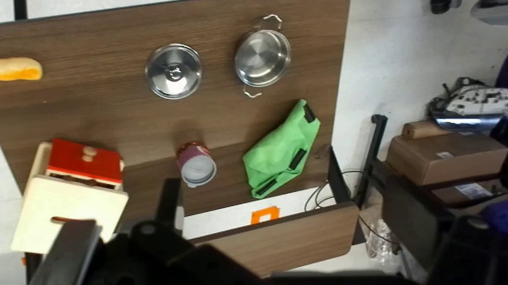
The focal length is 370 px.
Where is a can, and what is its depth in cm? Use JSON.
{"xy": [197, 164], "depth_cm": 70.8}
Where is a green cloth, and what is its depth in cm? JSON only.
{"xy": [283, 150], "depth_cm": 76.4}
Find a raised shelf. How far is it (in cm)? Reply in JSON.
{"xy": [287, 241], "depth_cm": 90.5}
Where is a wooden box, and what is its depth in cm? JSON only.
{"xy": [70, 208], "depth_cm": 61.1}
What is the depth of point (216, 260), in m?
0.094
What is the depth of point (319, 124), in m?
0.765
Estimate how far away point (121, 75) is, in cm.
62.8
